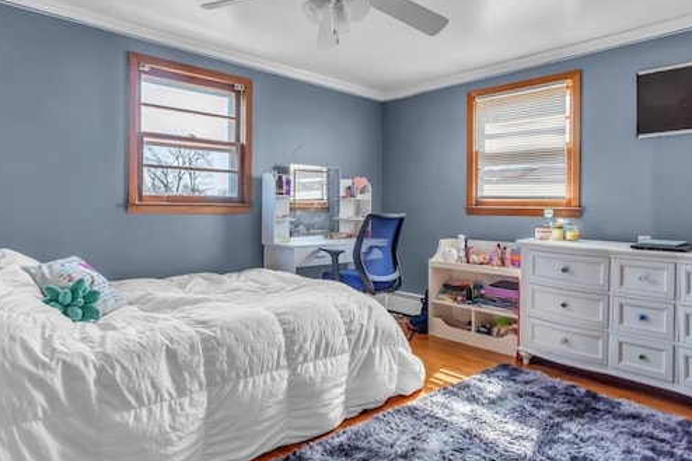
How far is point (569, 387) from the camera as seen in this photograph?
277 centimetres

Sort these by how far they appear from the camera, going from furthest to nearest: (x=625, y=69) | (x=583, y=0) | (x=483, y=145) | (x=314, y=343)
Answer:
(x=483, y=145), (x=625, y=69), (x=583, y=0), (x=314, y=343)

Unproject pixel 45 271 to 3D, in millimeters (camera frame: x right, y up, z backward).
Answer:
(-1436, -190, -2159)

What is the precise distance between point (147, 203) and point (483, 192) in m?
2.84

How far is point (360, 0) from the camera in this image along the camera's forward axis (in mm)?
2144

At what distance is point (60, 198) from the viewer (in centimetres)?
287

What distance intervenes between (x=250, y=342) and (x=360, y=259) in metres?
1.46

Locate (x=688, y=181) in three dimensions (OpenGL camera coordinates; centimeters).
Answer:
(227, 33, -291)

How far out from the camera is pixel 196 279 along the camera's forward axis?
9.85 feet

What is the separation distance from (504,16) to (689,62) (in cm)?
127

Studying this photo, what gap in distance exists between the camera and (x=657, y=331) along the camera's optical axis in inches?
104

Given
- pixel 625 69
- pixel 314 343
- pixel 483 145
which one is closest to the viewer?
pixel 314 343

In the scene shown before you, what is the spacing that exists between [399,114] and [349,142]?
66cm

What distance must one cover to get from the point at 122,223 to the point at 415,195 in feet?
8.96

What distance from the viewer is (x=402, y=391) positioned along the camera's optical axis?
8.66 feet

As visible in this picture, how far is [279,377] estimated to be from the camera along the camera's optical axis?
2063 mm

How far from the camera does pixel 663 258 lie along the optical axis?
8.52ft

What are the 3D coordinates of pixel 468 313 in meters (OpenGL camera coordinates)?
(1.10, -0.73, -4.03)

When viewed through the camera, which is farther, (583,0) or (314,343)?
(583,0)

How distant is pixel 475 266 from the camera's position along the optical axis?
12.0ft

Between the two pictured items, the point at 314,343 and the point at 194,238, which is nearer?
the point at 314,343

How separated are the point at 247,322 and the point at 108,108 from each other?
2.00 metres
